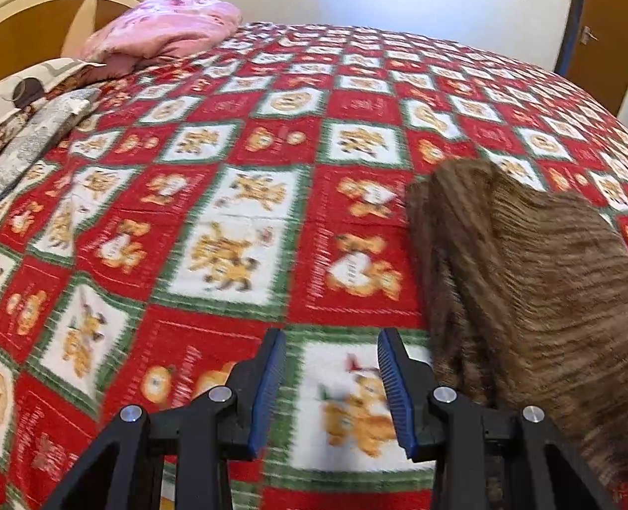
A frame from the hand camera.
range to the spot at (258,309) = 186 millimetres
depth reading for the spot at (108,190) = 271 millimetres
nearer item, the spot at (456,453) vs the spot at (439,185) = The spot at (456,453)
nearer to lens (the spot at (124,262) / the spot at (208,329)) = The spot at (208,329)
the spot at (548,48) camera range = 1370 millimetres
